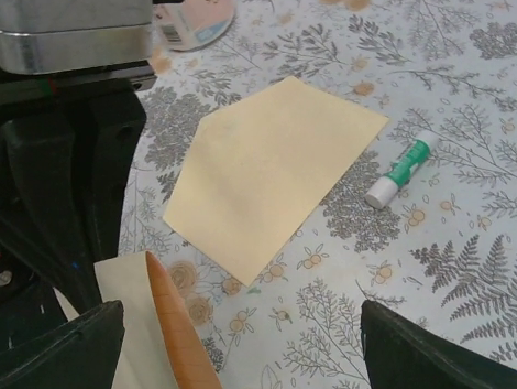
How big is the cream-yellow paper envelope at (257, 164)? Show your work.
True size ≈ 21.7 cm
Edge pixels: (192, 242), (320, 91)
Size in pixels = √((320 − 192)² + (242 − 91)²) = 198 px
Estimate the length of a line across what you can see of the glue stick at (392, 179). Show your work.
True size ≈ 8.8 cm
Edge pixels: (370, 205), (434, 133)
Size in pixels = √((434 − 370)² + (205 − 133)²) = 96 px
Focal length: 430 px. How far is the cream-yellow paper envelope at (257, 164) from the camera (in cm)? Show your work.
Distance from the camera = focal length × true size ÷ size in pixels = 430 × 21.7 ÷ 198 = 47.1 cm
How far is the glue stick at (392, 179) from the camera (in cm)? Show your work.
Distance from the camera = focal length × true size ÷ size in pixels = 430 × 8.8 ÷ 96 = 39.4 cm
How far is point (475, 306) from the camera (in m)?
0.33
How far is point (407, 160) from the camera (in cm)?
37.9
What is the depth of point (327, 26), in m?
0.52
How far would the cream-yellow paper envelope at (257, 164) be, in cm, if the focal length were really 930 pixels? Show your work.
Distance from the camera = focal length × true size ÷ size in pixels = 930 × 21.7 ÷ 198 = 101.9 cm
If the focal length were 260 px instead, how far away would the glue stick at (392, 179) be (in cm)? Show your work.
Distance from the camera = focal length × true size ÷ size in pixels = 260 × 8.8 ÷ 96 = 23.8 cm
